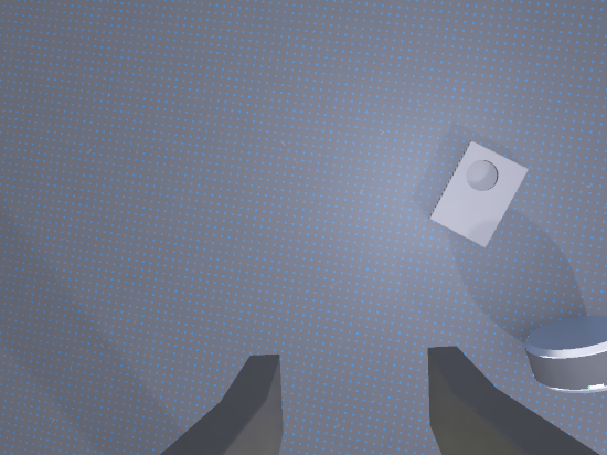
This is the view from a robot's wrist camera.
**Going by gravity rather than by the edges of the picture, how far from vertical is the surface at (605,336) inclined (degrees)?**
1°

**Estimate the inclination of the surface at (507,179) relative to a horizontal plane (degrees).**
0°

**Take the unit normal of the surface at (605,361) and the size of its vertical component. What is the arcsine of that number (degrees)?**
85°

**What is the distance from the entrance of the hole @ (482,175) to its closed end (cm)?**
0.7 cm

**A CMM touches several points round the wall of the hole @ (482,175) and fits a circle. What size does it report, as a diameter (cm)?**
2.9 cm

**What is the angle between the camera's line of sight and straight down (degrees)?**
12°

